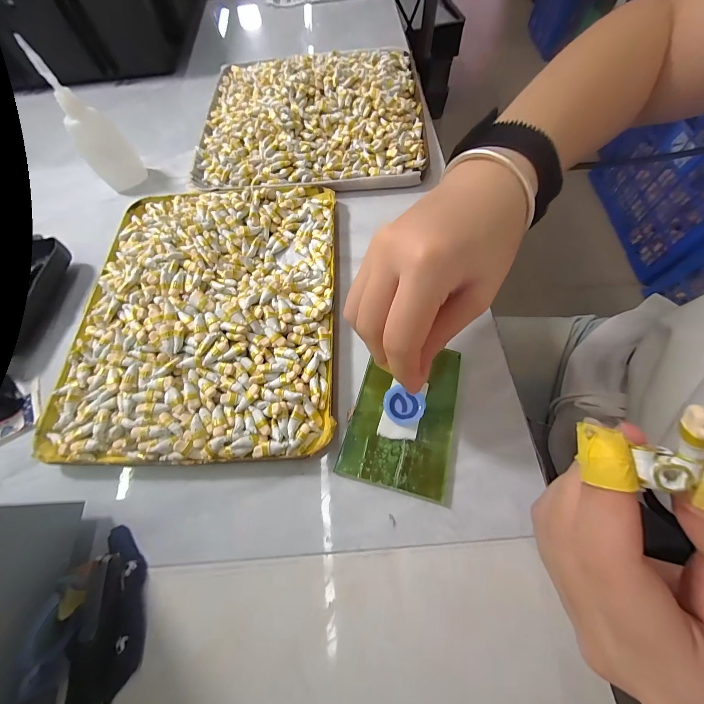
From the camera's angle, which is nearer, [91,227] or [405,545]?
[405,545]

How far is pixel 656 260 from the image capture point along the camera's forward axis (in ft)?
3.275

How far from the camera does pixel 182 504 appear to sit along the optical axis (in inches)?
7.59

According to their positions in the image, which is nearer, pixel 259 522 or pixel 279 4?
pixel 259 522

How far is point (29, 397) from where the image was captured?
0.752 feet

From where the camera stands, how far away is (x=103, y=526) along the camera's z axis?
7.46 inches

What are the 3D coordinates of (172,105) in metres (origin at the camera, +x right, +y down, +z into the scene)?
(-0.227, -0.312, 0.383)

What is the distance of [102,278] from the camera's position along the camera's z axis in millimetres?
252

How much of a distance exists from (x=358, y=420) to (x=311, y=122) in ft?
1.015

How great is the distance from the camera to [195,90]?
0.390 m

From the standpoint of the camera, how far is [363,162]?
0.972 feet

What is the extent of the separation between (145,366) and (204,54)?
2.110 feet

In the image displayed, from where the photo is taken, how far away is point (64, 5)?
0.334m

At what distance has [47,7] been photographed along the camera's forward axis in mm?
334

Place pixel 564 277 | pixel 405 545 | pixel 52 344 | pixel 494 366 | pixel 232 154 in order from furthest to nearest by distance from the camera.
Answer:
pixel 564 277 > pixel 232 154 > pixel 52 344 > pixel 494 366 > pixel 405 545

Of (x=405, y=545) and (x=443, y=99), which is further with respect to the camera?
(x=443, y=99)

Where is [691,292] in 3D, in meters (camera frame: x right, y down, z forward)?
(1.002, -0.176, 0.890)

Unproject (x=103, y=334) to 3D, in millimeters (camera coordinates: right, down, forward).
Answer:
(-189, -13, 230)

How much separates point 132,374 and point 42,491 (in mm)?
94

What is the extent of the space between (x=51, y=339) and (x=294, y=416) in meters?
0.224

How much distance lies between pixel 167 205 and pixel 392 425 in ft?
0.961

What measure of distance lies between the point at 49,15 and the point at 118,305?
0.391 meters

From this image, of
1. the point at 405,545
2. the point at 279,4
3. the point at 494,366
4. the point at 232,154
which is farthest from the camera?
the point at 279,4
